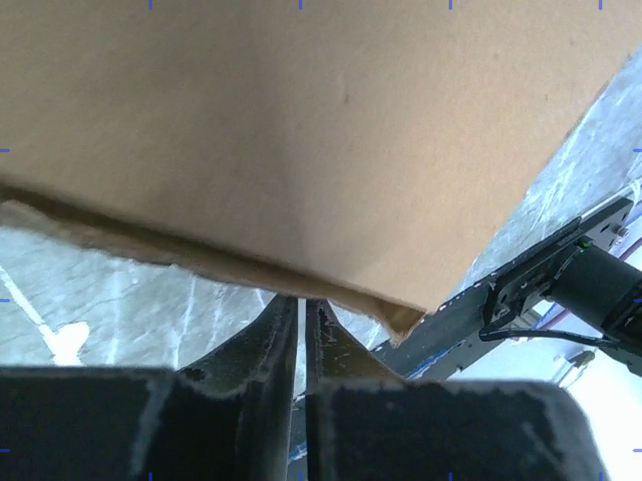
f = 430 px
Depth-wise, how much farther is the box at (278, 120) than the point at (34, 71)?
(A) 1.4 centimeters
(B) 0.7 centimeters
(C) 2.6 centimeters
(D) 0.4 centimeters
C
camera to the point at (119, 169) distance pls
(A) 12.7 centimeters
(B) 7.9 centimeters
B
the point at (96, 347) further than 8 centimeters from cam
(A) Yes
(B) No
A
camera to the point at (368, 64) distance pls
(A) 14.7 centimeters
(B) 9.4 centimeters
B
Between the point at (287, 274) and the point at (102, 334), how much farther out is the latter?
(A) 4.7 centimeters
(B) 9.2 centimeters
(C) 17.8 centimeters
A
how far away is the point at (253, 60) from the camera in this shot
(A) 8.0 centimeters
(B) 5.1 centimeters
A
